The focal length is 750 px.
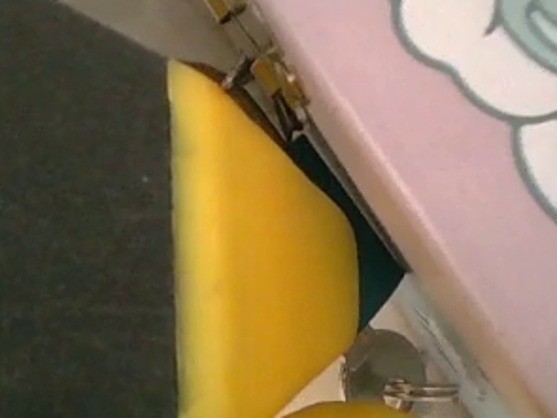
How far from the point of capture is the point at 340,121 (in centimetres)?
6.9

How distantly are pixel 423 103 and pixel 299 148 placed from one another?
24 mm

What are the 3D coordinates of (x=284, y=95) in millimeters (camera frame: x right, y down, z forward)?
(1, -12, 81)

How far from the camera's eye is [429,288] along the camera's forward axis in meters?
0.079

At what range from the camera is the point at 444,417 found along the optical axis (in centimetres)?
13.8

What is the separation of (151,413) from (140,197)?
0.053 ft

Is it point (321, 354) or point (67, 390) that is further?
point (321, 354)

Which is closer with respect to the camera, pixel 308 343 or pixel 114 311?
pixel 114 311

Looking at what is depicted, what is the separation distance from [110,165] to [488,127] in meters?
0.034

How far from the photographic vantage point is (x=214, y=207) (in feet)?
0.203

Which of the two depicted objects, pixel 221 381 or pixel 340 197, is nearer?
pixel 221 381

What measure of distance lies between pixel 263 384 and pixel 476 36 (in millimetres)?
37

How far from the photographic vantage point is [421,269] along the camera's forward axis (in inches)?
3.00

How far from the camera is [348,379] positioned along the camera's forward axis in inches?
5.48

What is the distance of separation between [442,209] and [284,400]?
0.023m

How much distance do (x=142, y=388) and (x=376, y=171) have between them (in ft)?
0.091

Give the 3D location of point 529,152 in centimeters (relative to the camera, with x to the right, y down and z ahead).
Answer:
(2.4, -0.5, 6.8)

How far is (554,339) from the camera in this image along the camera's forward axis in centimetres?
6.7

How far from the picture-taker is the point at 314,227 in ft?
0.264

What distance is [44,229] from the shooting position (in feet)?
0.179

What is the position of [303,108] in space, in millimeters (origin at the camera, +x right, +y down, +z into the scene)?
(3, -10, 77)
